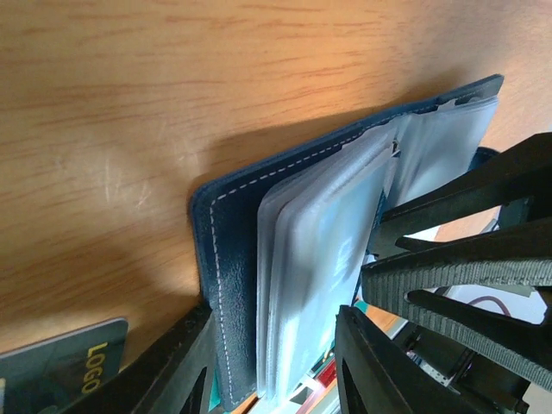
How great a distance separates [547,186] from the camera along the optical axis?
0.380 feet

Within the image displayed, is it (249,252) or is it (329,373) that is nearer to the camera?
(249,252)

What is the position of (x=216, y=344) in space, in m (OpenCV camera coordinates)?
(-0.017, 0.042, 0.100)

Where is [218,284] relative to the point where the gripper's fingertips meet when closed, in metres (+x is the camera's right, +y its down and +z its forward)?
(-0.015, -0.013, -0.008)

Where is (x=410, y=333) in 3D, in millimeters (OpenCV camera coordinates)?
(175, 163, 425)

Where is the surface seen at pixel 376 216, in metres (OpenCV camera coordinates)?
(0.038, 0.005, 0.123)

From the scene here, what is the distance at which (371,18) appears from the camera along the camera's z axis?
8.4cm

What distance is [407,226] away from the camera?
0.13 m

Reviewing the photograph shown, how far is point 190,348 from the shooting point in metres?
0.07

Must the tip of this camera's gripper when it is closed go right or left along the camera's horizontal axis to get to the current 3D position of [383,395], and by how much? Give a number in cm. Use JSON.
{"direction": "right", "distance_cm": 1.9}

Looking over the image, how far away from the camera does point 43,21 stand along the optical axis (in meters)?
0.04

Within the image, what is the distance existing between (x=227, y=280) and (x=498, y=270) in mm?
75

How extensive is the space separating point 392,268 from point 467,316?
32mm

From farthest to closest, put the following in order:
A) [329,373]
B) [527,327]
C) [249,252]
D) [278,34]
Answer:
[329,373] → [527,327] → [249,252] → [278,34]

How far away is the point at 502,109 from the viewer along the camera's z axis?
0.23 m

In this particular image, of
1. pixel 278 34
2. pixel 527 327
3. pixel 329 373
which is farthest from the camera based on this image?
pixel 329 373

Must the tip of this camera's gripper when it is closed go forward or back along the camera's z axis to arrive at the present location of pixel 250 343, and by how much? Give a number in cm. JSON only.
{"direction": "forward", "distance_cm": 1.9}

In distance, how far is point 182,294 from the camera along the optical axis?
0.09 meters

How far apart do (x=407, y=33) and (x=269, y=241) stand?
74mm

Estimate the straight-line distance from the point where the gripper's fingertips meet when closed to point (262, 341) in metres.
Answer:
0.02

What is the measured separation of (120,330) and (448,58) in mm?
142

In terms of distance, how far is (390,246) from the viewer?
139 millimetres

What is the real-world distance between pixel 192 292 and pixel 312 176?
0.04 m

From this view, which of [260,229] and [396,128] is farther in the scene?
[396,128]

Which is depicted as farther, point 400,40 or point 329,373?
point 329,373

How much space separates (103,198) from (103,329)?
0.03 metres

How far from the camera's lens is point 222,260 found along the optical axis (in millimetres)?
83
